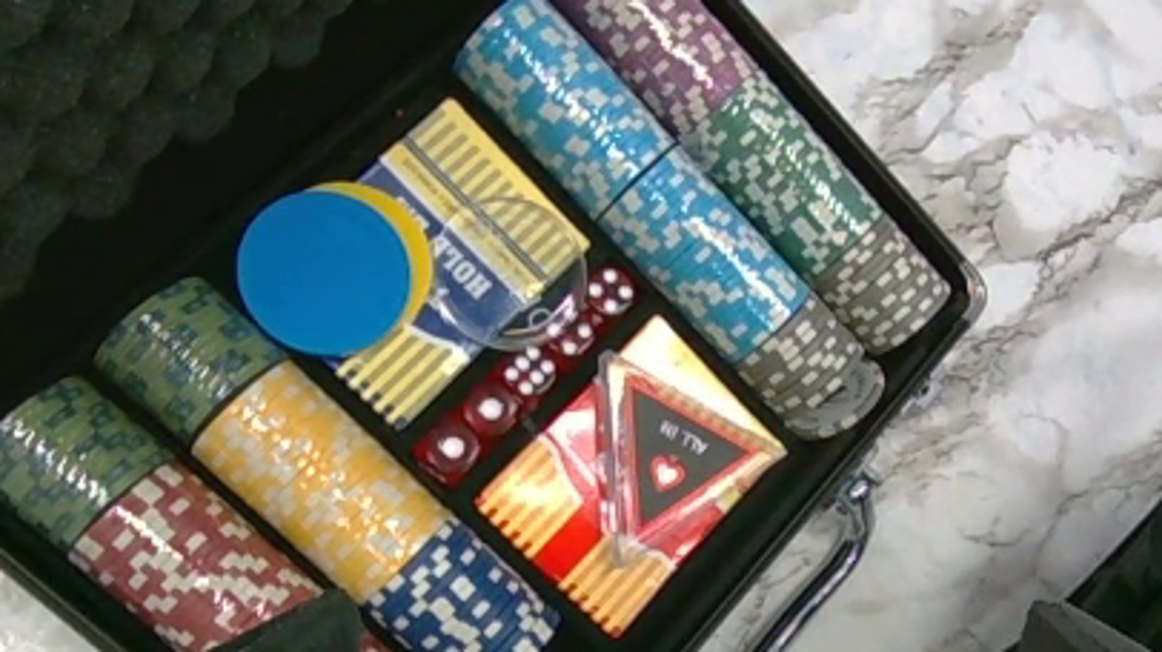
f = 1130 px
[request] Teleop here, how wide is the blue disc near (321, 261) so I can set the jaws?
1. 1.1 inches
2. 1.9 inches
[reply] 2. 1.9 inches
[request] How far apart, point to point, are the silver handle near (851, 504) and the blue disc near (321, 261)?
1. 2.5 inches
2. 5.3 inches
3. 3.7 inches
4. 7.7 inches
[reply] 4. 7.7 inches
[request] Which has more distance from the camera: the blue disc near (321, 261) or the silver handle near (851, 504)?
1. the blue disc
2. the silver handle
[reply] 2. the silver handle
